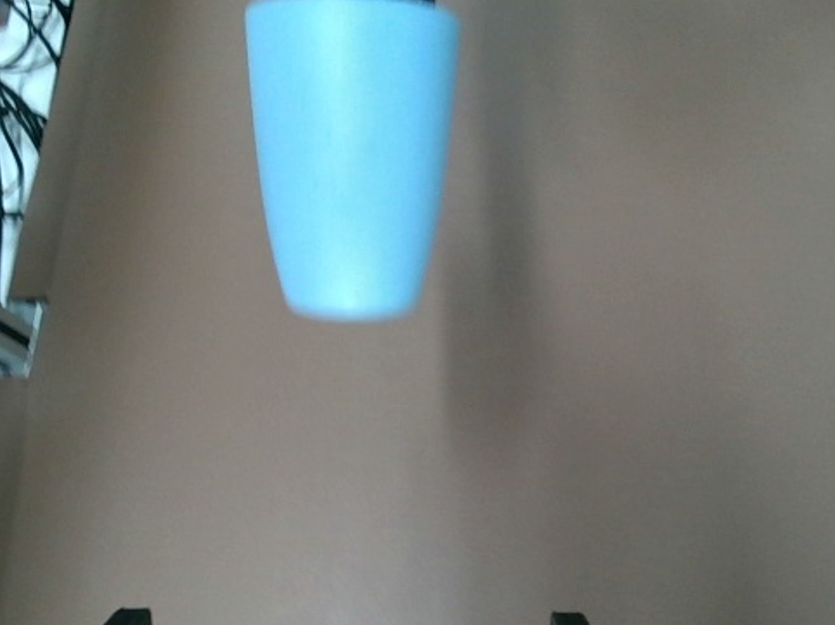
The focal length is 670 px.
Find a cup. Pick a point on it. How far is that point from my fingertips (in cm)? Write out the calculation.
Where the fingertips would meet: at (354, 624), depth ≈ 16.4 cm
Cup: at (350, 154), depth ≈ 26.6 cm
Forward = object depth - fingertip depth = 26.6 - 16.4 = 10.2 cm
Right of the fingertips ≈ -0.8 cm
Down from the fingertips ≈ -14.8 cm
Straight-line distance = √(forward² + right² + down²) = √(10.2² + (-0.8)² + (-14.8)²) = 18.0 cm
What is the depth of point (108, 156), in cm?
66.9
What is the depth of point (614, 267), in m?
0.575
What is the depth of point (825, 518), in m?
0.495
